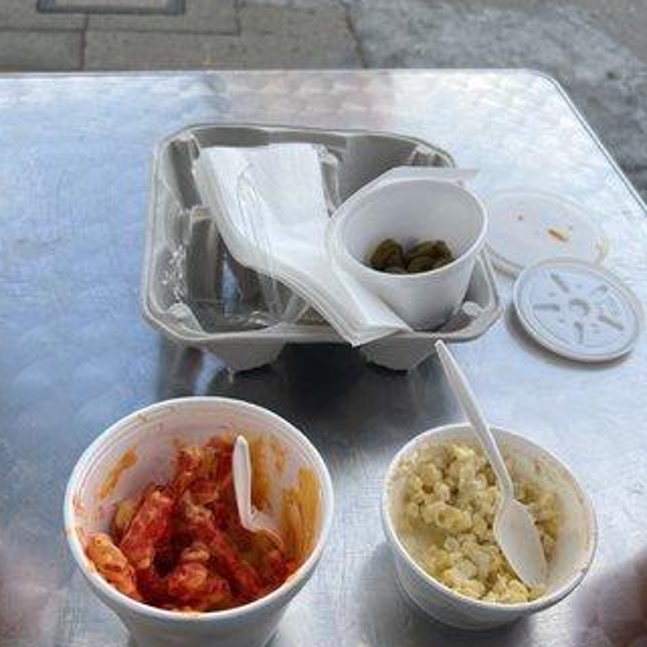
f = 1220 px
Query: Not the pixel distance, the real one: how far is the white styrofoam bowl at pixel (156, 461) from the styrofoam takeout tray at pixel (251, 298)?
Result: 17.2 cm.
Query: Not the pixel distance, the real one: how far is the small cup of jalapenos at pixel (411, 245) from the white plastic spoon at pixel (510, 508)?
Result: 18.9 cm.
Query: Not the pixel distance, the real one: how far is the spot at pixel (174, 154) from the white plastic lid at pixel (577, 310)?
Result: 26.5 cm.
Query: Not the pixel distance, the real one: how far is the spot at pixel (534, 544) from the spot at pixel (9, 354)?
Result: 31.9 cm.
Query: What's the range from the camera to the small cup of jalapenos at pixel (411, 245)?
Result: 71.0 cm.
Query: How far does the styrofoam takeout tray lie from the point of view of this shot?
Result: 72.9 cm.
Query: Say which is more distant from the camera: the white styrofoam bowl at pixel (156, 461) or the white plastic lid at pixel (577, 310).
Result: The white plastic lid.
